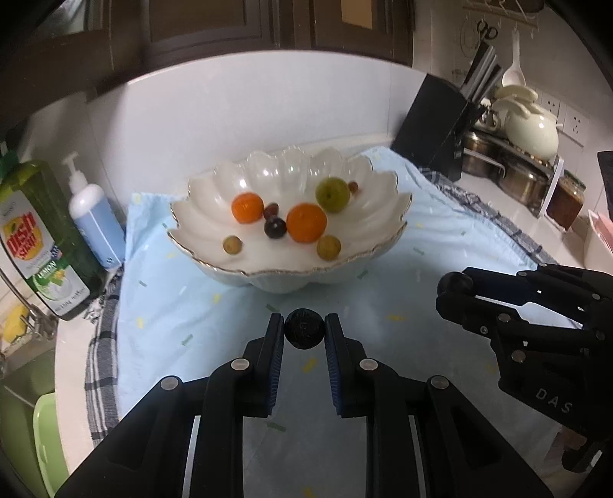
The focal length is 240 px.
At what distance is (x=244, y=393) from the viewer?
7.0cm

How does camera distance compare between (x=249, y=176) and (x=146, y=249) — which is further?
(x=249, y=176)

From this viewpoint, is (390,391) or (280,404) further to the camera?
(280,404)

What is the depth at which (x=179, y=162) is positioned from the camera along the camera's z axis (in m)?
0.305

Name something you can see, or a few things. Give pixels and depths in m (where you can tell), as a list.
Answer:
- white scalloped bowl (379, 249): 0.191 m
- green fruit (332, 194): 0.301 m
- cream pot (531, 132)
- green dish-soap bottle (36, 238)
- blue pump bottle (96, 222)
- black knife block (441, 126): 0.353 m

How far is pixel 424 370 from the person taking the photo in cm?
16.8

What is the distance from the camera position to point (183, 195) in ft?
1.083

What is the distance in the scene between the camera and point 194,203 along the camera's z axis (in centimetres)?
28.3

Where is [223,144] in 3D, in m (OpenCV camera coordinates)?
(-0.129, -0.186, 0.328)

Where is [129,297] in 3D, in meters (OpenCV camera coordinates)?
(-0.214, 0.046, 0.229)

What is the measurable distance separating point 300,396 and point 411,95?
67.5 cm

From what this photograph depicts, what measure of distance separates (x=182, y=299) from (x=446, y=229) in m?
0.363

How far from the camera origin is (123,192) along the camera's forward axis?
0.895 feet

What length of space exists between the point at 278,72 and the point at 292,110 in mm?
76

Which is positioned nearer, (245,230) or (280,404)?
(280,404)

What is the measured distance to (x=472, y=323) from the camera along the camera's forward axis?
0.101 m

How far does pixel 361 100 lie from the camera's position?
40.3cm

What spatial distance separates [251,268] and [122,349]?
0.174m
